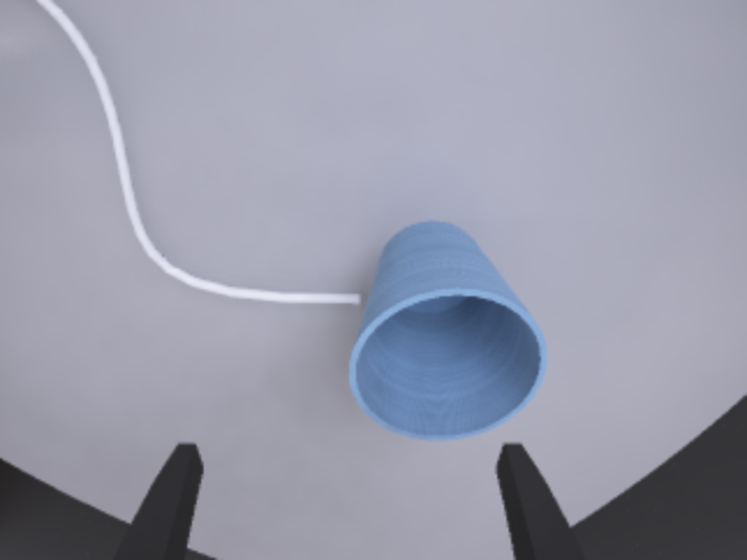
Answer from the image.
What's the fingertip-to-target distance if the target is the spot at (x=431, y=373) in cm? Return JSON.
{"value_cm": 14.0}

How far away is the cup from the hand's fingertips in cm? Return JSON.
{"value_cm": 16.0}

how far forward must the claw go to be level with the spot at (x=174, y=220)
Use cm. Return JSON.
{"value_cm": 16.9}

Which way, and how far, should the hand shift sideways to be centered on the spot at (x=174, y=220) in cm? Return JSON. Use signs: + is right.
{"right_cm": -9.9}

